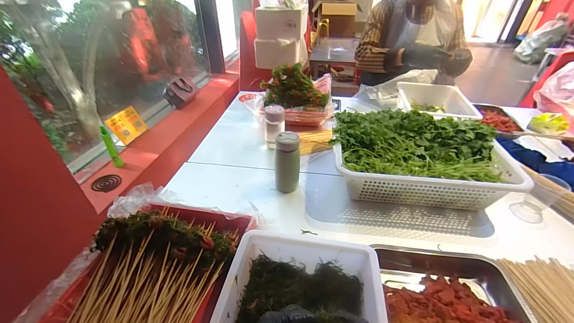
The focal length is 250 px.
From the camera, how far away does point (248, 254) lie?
1.537 ft

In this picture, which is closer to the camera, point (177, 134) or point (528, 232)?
point (528, 232)

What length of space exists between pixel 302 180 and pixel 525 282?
0.509 metres

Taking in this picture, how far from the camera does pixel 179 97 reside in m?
1.587

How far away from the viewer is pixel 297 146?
0.617 m

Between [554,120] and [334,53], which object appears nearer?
[554,120]

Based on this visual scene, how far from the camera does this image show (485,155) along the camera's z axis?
0.656m

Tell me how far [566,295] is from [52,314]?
867 millimetres

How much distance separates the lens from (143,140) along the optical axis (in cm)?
133.5

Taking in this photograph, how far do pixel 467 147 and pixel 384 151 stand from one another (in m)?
0.222

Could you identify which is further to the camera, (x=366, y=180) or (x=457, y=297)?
(x=366, y=180)

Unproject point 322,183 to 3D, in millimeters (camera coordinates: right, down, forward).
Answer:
(101, 63, 720)

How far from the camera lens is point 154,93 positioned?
2.116m

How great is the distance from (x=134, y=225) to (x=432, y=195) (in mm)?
628

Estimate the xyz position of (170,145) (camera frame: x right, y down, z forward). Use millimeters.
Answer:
(-618, -86, 1350)

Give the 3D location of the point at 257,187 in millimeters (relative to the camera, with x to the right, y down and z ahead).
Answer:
(-82, 73, 707)

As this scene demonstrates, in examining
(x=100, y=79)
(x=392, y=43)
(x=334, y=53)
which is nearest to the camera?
(x=392, y=43)

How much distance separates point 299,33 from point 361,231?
1.410 meters

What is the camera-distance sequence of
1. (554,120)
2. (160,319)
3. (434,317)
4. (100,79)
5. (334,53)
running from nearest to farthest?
(160,319) → (434,317) → (554,120) → (334,53) → (100,79)

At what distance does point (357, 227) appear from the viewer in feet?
1.973

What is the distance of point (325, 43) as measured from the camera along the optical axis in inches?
102.63

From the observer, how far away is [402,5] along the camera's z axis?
113.1cm

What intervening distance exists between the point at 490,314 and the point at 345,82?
8.355ft
